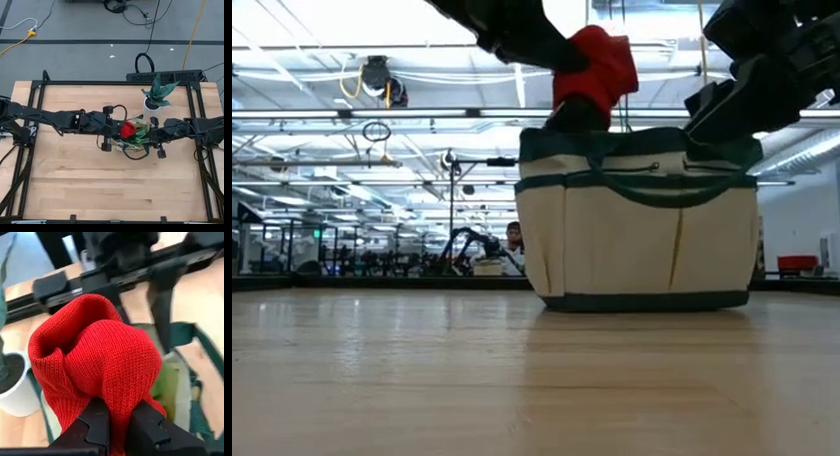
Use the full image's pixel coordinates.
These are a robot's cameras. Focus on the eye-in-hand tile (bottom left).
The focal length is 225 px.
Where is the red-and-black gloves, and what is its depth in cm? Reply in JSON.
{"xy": [98, 373], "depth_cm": 9.1}
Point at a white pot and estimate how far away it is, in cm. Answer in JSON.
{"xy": [8, 394], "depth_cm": 33.4}
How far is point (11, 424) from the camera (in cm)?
38.6
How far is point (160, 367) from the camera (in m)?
0.093
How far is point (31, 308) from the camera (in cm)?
54.8
